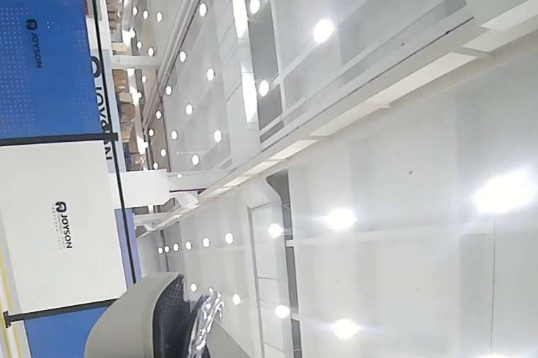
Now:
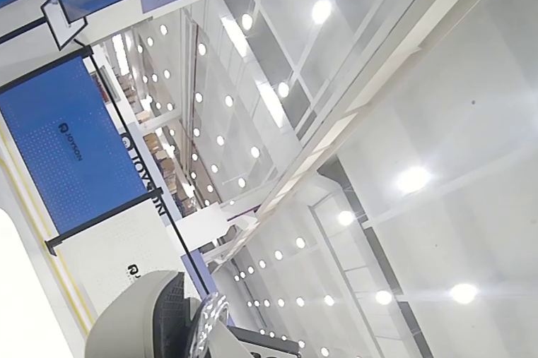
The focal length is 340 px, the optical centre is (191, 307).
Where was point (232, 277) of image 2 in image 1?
[156, 248]
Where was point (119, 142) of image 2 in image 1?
[87, 65]
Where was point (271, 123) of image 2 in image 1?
[242, 115]
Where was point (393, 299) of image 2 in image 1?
[289, 315]
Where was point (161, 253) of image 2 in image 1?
[96, 200]
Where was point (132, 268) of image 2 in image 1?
[60, 205]
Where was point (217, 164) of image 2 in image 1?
[178, 131]
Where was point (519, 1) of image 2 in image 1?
[483, 102]
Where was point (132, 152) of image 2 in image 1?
[97, 81]
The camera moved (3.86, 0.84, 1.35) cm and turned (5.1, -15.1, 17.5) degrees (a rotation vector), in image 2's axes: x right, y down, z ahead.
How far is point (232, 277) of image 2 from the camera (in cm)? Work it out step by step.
Same point in image 1: (156, 248)
Lens distortion: small
Without the rotation = (156, 248) rotated by (-5.1, 15.1, -17.5) degrees = (233, 278)
Parallax in x = 233 - 232 = 1 px, too small to triangulate
Depth by eye ≈ 795.7 cm
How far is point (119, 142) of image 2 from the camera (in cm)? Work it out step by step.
Same point in image 1: (87, 65)
Lens distortion: too large to triangulate
Depth by eye ≈ 320.7 cm
